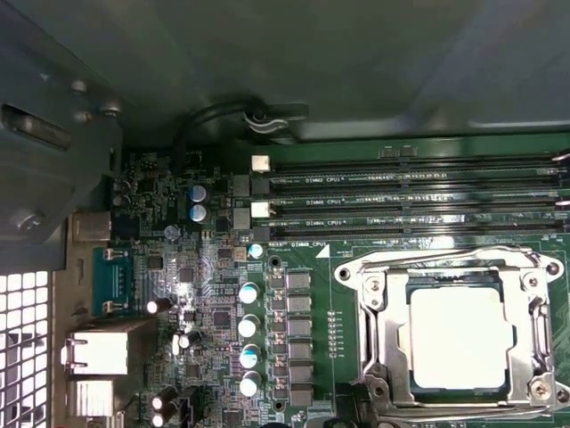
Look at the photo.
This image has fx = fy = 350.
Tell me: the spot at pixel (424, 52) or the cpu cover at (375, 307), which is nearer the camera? spot at pixel (424, 52)
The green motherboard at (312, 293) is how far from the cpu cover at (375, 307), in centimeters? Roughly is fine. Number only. 3
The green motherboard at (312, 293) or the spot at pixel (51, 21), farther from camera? green motherboard at (312, 293)
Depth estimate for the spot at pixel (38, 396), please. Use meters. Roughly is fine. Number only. 0.13
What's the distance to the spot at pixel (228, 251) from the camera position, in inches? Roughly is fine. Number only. 7
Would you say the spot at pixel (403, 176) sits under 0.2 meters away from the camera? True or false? True.
